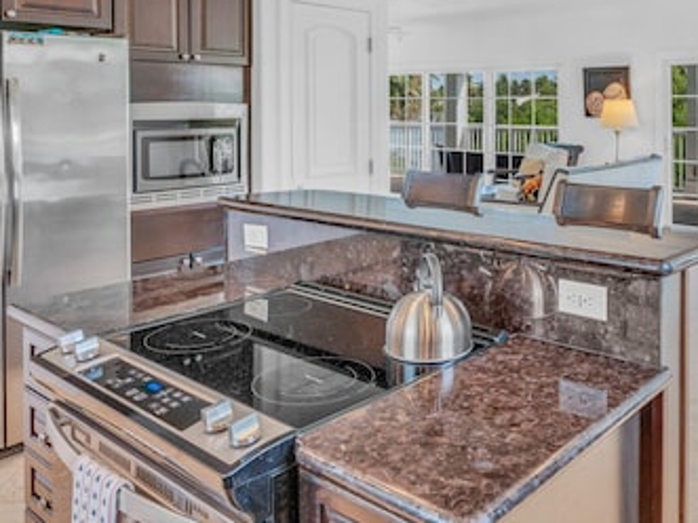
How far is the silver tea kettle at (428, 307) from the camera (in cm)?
160.7
